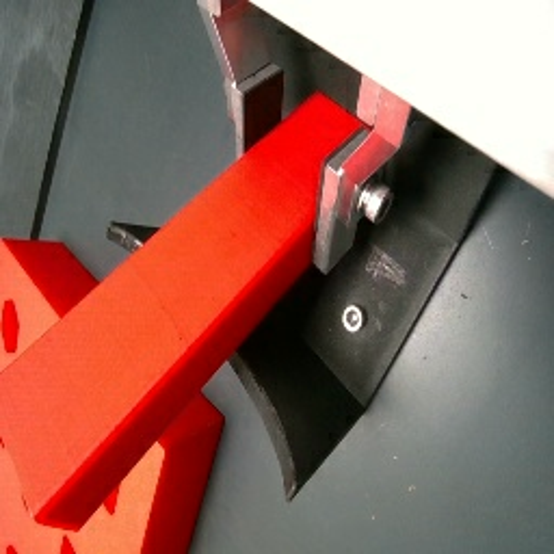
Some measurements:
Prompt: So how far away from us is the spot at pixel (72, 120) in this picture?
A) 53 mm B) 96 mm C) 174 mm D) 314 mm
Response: D) 314 mm

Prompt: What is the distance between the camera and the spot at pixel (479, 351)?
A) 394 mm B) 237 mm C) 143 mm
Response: C) 143 mm

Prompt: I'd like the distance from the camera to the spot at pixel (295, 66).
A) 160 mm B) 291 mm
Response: A) 160 mm

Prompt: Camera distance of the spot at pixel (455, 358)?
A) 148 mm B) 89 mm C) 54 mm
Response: A) 148 mm

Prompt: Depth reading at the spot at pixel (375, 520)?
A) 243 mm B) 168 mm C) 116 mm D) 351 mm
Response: B) 168 mm

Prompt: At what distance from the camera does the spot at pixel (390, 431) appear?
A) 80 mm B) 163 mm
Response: B) 163 mm

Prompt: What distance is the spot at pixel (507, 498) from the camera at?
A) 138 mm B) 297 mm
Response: A) 138 mm

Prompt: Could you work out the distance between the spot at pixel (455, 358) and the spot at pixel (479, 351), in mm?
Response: 9 mm

